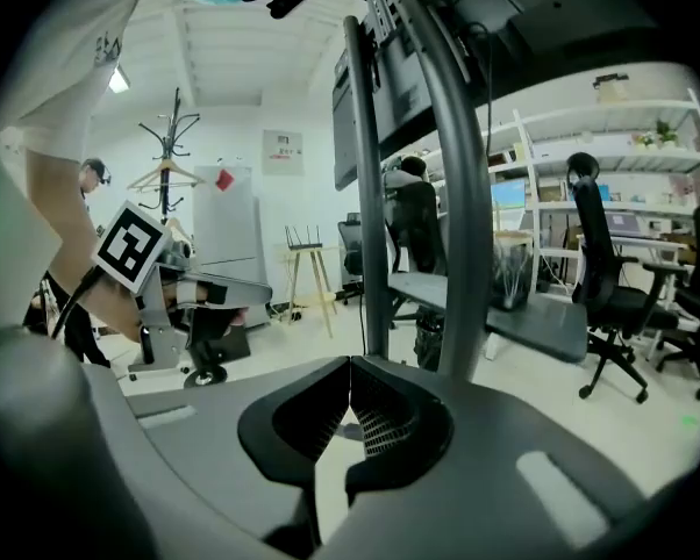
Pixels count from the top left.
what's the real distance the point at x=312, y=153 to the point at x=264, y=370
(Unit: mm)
Best guess: 2268 mm.
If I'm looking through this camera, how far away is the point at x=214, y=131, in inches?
It's about 52.4 in away.
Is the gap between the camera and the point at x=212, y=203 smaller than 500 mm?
no
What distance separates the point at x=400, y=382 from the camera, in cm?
It's roughly 7.5 cm from the lens.
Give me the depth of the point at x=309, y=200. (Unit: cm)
Approximately 192.7 cm.
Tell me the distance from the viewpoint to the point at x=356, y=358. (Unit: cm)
It's 10.5 cm away.
